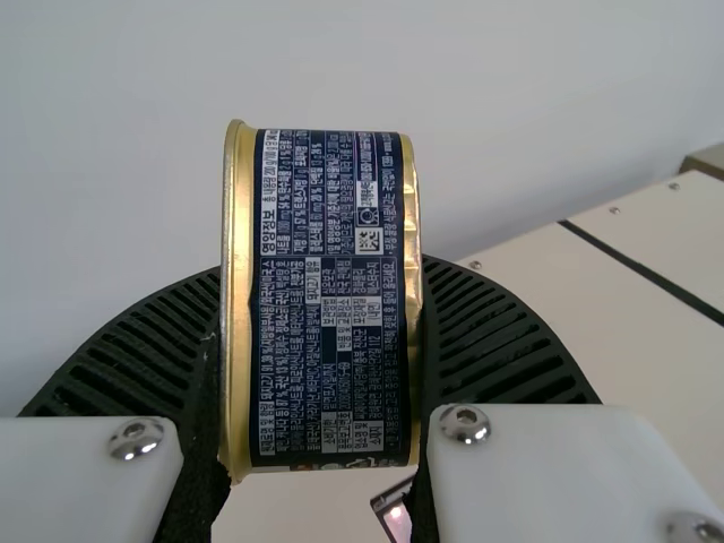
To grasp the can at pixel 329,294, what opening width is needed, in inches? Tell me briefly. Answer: To grasp the can at pixel 329,294, the gripper must open about 1.8 inches.
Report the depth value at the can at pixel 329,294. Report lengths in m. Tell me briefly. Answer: The estimated depth of the can at pixel 329,294 from the camera is 0.103 meters.
